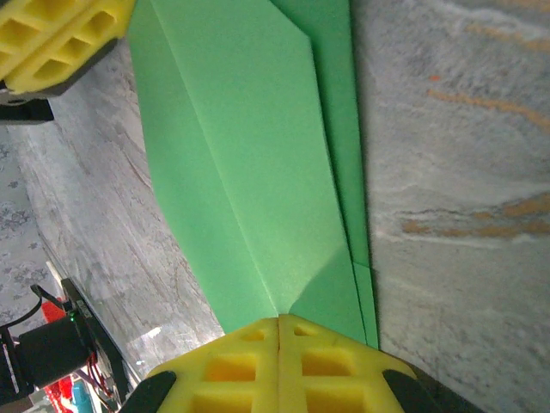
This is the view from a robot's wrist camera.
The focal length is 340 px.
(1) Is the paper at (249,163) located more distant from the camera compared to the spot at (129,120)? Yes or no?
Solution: No
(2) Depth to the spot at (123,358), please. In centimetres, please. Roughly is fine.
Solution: 31 centimetres from the camera.
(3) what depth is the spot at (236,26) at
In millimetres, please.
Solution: Roughly 71 millimetres from the viewpoint.
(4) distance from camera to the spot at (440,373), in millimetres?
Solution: The depth is 62 millimetres.
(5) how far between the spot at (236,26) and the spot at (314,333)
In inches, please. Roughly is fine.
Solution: Best guess: 3 inches.
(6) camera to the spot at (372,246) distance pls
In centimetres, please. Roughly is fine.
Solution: Approximately 7 centimetres.
